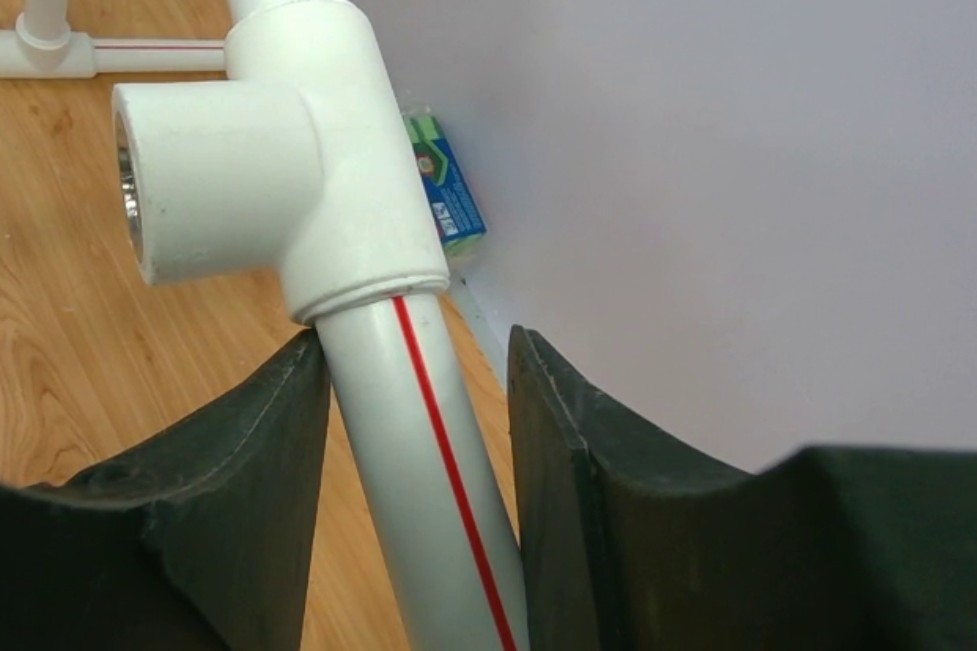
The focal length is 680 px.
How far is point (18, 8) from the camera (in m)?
0.52
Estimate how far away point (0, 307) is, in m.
0.44
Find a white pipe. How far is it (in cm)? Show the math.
Position in the image: (453, 607)
Edges: (368, 499), (489, 463)
Size in the image = √((489 − 368)² + (499 − 463)²) = 126 px
Actual size ≈ 2.3 cm
Depth = focal length × actual size ÷ size in the image = 680 × 2.3 ÷ 126 = 12.4 cm
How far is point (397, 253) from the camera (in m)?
0.12
